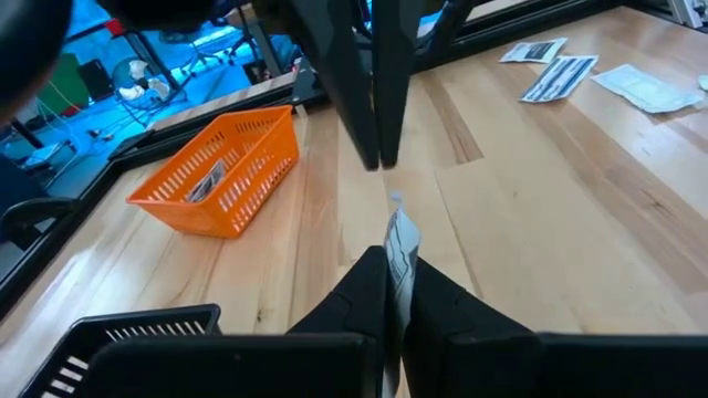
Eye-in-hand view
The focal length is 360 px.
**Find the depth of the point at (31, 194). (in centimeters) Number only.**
292.8

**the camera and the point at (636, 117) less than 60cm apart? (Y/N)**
Y

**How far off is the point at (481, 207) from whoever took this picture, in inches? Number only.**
10.6

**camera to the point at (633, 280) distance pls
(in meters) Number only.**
0.195

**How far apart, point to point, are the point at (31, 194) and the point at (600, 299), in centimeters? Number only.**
392.8

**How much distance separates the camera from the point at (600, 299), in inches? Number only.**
7.6

